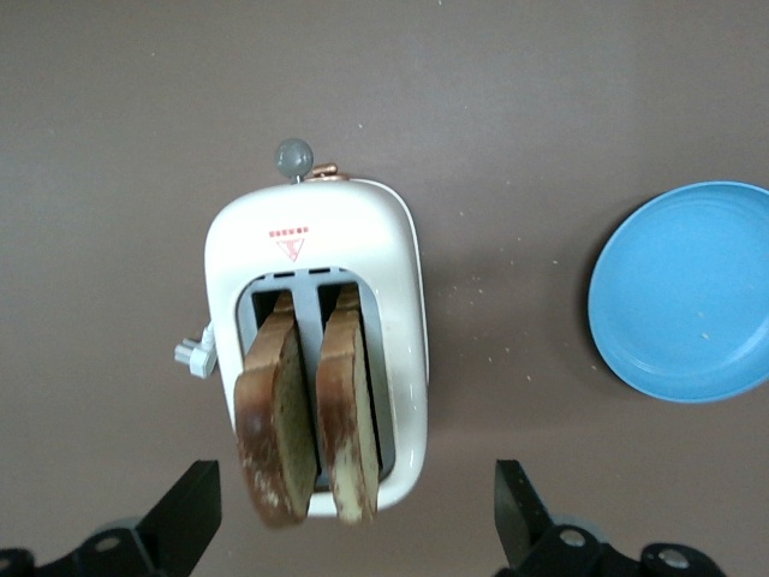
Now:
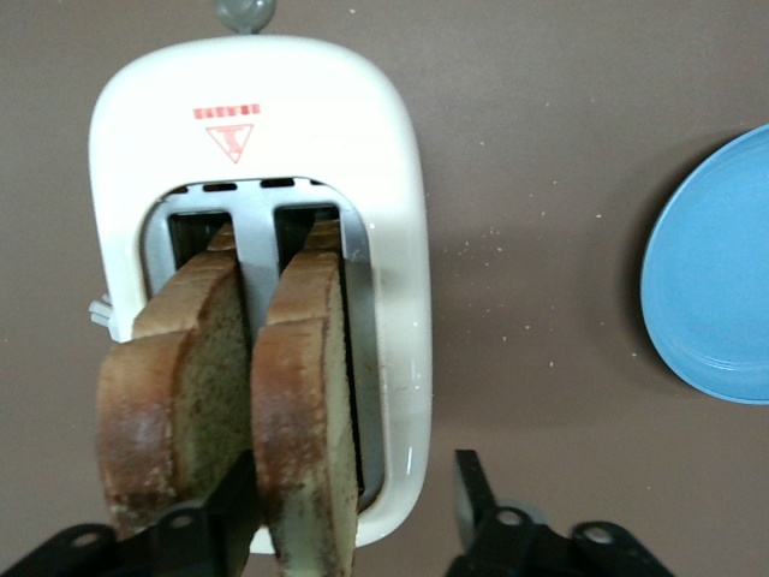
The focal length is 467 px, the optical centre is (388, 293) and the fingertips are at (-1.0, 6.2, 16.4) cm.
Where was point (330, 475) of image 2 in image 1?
[360, 444]
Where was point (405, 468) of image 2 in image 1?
[409, 451]
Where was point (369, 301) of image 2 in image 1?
[379, 340]
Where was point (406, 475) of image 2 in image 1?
[410, 456]
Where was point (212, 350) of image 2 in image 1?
[286, 375]
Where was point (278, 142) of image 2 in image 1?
[319, 247]
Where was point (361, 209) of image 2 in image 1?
[371, 284]
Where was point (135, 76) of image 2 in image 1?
[232, 213]
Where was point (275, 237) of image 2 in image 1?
[319, 303]
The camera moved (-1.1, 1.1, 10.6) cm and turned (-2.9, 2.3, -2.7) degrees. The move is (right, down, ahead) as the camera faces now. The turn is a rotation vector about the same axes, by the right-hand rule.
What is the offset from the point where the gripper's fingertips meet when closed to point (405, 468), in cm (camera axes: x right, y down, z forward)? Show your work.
Match in image 1: (409, 451)
Lens distortion: small
With the camera's turn undone = (409, 451) rotated by (2.9, -2.3, 2.7) degrees = (383, 425)
Parallax in y = 425 - 468 = -43 px
Pixels from centre = 425 - 293 = 132 px
Depth = (focal length * move down - pixels from centre * move ahead) / parallax = (467 * 1.1 - 132 * 10.6) / (-43) = (513.7 - 1399.2) / (-43) = -885.5 / (-43) = 20.6 cm
Right of the camera = (x - centre x) * depth / focal length = (405 - 388) * 20.6 / 467 = 0.7 cm
Down from the camera = (y - centre y) * depth / focal length = (468 - 293) * 20.6 / 467 = 7.7 cm
From the fingertips = (right, down, depth) - fingertips = (0.7, 7.7, 20.6) - (-1.0, 6.2, 16.4) = (1.7, 1.5, 4.2) cm
Would the fingertips close on that exact spot? no
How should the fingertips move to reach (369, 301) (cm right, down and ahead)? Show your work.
Match in image 1: (379, 340)
Lens distortion: small, but there's too little parallax to triangulate reliably
Depth ~ 18.0 cm
Right of the camera = (x - centre x) * depth / focal length = (369 - 388) * 18.0 / 467 = -0.7 cm
Down from the camera = (y - centre y) * depth / focal length = (301 - 293) * 18.0 / 467 = 0.3 cm
From the fingertips = (right, down, depth) - fingertips = (-0.7, 0.3, 18.0) - (-1.0, 6.2, 16.4) = (0.3, -5.9, 1.6) cm
Would the fingertips close on that exact spot? no
